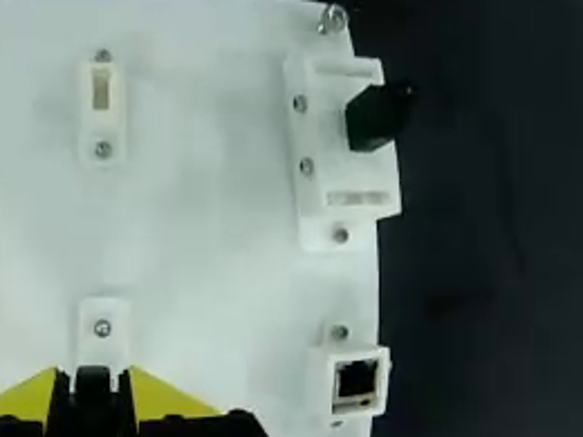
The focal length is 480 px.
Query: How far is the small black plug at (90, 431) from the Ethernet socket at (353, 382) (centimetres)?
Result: around 8.3 centimetres
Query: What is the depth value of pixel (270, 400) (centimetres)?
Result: around 14.7 centimetres
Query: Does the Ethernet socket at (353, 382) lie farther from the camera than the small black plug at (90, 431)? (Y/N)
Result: Y
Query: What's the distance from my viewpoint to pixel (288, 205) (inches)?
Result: around 6.2 inches
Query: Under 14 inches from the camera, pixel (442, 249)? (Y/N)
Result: Y
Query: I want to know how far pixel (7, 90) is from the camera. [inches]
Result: around 5.2 inches
